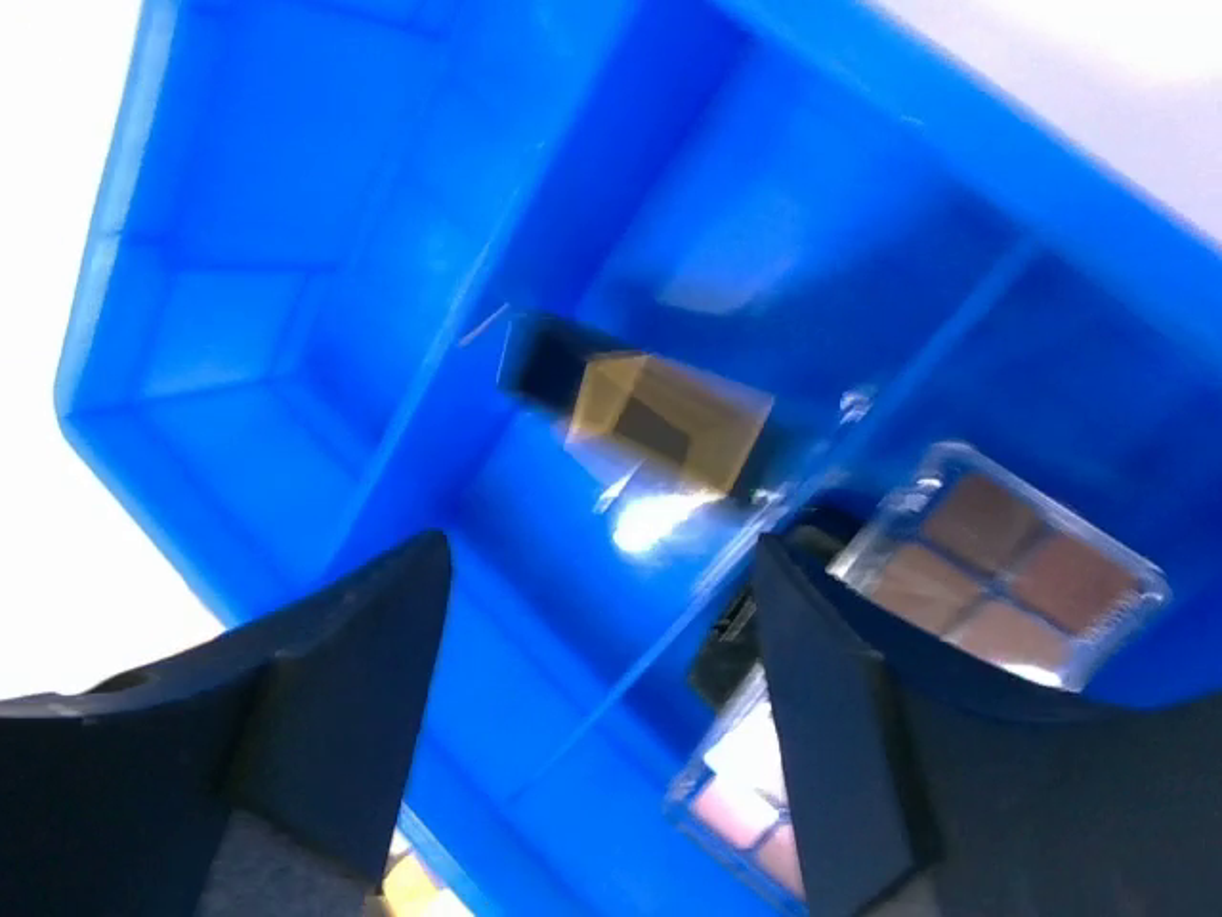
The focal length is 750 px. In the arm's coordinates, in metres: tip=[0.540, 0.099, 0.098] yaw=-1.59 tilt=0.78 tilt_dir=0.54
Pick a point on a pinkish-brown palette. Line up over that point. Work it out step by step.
Pinkish-brown palette: pixel (1003, 564)
Going straight down, the gripper lands at: (727, 470)
Offset right in the image ≈ 0.071 m
Offset up in the image ≈ -0.007 m
Image right, in the arm's axes = (cos(yaw), sin(yaw)) = (cos(-1.59), sin(-1.59)) = (-0.019, -1.000)
Image up, in the arm's axes = (-sin(yaw), cos(yaw)) = (1.000, -0.019)
Move = offset right · image right + offset up · image up = 0.071 · (-0.019, -1.000) + (-0.007) · (1.000, -0.019) = (-0.008, -0.071) m
Target = tip + move = (0.540, 0.099) + (-0.008, -0.071) = (0.532, 0.028) m
Length of the move = √((-0.008)² + (-0.071)²) = 0.071 m
Lined up to begin with (within 0.02 m)? 0.071 ≥ 0.02, so no
